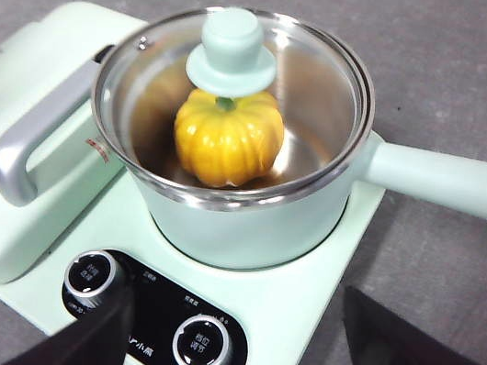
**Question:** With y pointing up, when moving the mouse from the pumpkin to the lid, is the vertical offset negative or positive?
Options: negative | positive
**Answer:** positive

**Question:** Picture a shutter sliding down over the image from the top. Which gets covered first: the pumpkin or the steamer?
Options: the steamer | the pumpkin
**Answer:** the pumpkin

